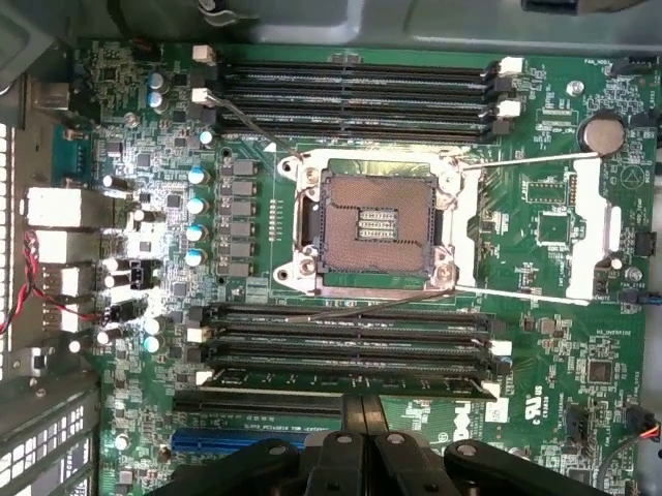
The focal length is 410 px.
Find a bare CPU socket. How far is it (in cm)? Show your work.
Pixel: (378, 221)
Edges: (321, 221), (433, 227)
Apparent size = √((433 - 321)² + (227 - 221)²) = 112 px
Physical size ≈ 5.8 cm
Distance = focal length × physical size / apparent size = 410 × 5.8 / 112 = 21.2 cm
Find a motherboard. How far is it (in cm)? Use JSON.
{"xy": [538, 221], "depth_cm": 21.2}
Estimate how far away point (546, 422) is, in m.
0.21
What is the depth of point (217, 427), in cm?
21.7
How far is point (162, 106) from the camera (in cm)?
20.9
